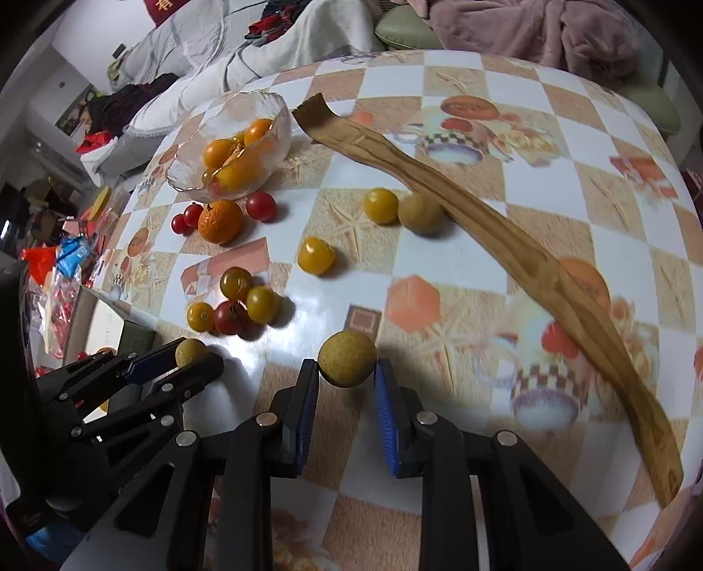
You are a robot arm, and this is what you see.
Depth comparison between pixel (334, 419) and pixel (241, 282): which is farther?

Pixel (241, 282).

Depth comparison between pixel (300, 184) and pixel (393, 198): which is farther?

Pixel (300, 184).

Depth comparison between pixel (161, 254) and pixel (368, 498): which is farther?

Pixel (161, 254).

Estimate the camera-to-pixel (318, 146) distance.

207 millimetres.

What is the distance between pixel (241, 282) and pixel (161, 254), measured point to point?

145 millimetres.

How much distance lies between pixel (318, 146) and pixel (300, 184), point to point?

45 millimetres.

